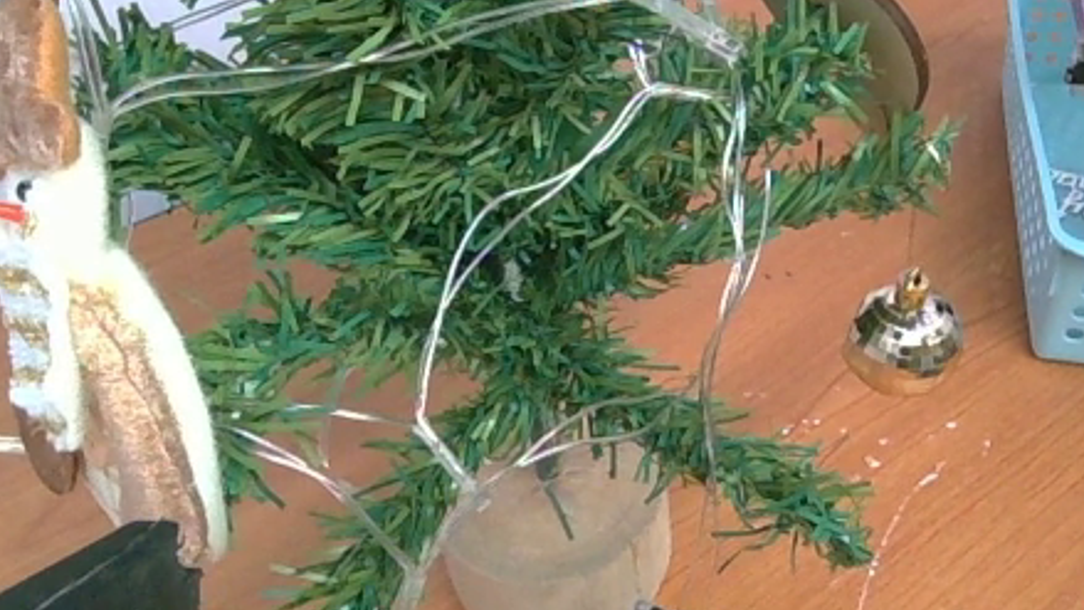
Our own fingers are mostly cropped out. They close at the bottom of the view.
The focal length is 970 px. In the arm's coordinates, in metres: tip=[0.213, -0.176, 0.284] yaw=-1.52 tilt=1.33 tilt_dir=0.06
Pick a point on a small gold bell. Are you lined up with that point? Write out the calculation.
Small gold bell: at (902, 342)
Spot straight below the gripper: below the picture
Gap right in the picture ~ 0.078 m
Gap up in the picture ~ 0.168 m
Picture right, in the arm's axes = (cos(yaw), sin(yaw)) = (cos(-1.52), sin(-1.52)) = (0.051, -0.999)
Picture up, in the arm's axes = (-sin(yaw), cos(yaw)) = (0.999, 0.051)
Move = gap right * picture right + gap up * picture up = 0.078 * (0.051, -0.999) + 0.168 * (0.999, 0.051) = (0.172, -0.069) m
Target = tip + move = (0.213, -0.176) + (0.172, -0.069) = (0.385, -0.245) m
Length of the move = sqrt(0.172**2 + (-0.069)**2) = 0.185 m
Lined up (within 0.02 m)? 0.185 >= 0.02, so no
